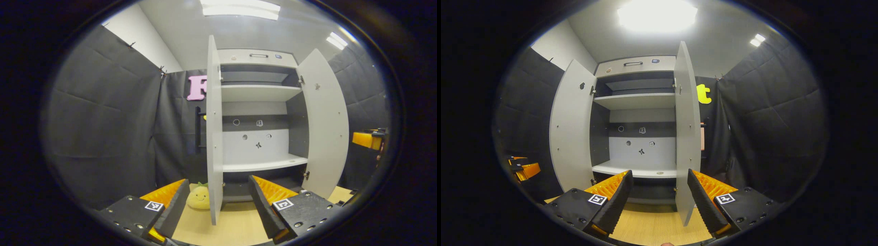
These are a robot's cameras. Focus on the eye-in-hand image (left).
### How far does the small yellow plush at (x=199, y=198) lie from the point of view of this shot?
Options: 0.219 meters | 0.353 meters | 0.136 meters
0.219 meters

### Please verify whether the lens is less than 0.32 meters from the cabinet at (x=255, y=110).
Options: Yes | No
Yes

### Depth of pixel (x=241, y=43) from the viewer?
Options: 0.306 meters | 0.478 meters
0.478 meters

### What distance is pixel (x=277, y=51) from the camera at?
Options: 0.769 meters | 0.166 meters | 0.358 meters
0.166 meters

### Is it the case that pixel (x=261, y=200) is closer to the camera than pixel (x=260, y=120)?
Options: Yes | No
Yes

### Depth estimate for pixel (x=273, y=55), please.
Options: 0.081 meters | 0.039 meters | 0.019 meters | 0.167 meters
0.167 meters

